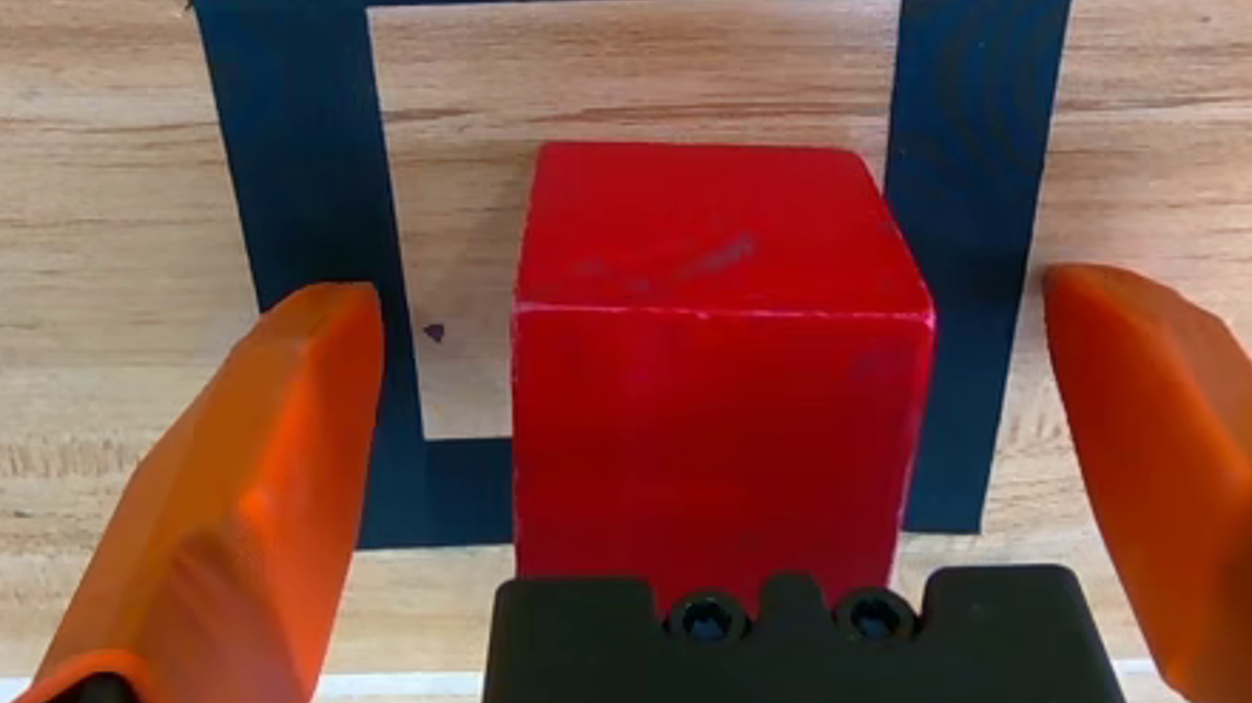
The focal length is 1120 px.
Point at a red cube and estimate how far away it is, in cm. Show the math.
Pixel: (721, 345)
Edge pixels: (513, 375), (929, 375)
Size in pixels = 929 - 513 = 416 px
True size ≈ 4.0 cm
Depth = focal length × true size / size in pixels = 1120 × 4.0 / 416 = 10.8 cm
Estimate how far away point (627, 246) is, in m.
0.115
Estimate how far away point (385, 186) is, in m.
0.141
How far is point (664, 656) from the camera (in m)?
0.078
